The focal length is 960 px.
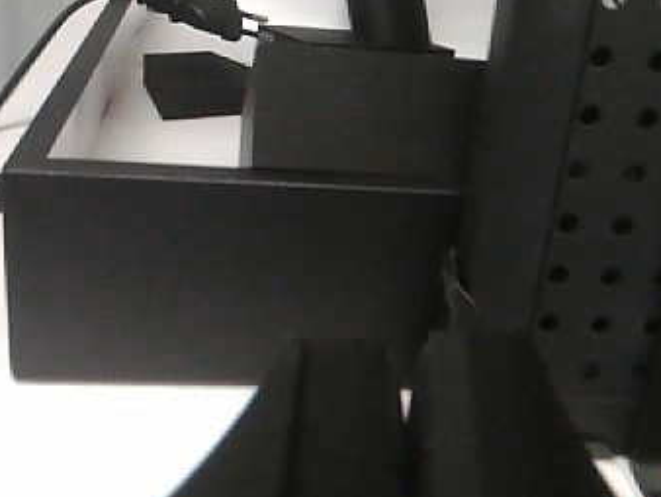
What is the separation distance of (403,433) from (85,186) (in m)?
0.208

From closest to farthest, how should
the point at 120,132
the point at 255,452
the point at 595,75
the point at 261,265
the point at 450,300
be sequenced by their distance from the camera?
the point at 255,452 → the point at 595,75 → the point at 450,300 → the point at 261,265 → the point at 120,132

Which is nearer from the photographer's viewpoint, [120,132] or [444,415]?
[444,415]

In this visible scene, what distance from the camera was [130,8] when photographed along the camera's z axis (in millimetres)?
463

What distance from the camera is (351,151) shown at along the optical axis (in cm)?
29.7

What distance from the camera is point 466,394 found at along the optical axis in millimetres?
100

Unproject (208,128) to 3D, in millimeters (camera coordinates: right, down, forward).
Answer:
(-59, -58, 464)

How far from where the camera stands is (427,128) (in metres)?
0.301

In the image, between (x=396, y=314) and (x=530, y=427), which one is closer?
(x=530, y=427)

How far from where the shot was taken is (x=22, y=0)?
3.128 ft

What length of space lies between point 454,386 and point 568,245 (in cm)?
17.4

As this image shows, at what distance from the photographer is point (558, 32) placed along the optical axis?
0.237 meters

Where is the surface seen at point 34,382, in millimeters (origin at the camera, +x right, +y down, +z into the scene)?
(-91, 41, 315)

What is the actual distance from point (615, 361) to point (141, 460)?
0.140 m

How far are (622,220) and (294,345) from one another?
0.595ft

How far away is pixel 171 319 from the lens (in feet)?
1.008

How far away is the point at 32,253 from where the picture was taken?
11.56 inches

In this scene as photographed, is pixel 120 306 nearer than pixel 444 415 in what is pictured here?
No

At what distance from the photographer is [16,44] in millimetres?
968

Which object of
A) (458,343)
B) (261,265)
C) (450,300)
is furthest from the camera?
(261,265)

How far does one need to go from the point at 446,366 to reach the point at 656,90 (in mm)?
168

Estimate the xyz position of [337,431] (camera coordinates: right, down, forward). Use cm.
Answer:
(0.1, 1.8, 9.6)

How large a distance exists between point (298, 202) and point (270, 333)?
4.6 cm
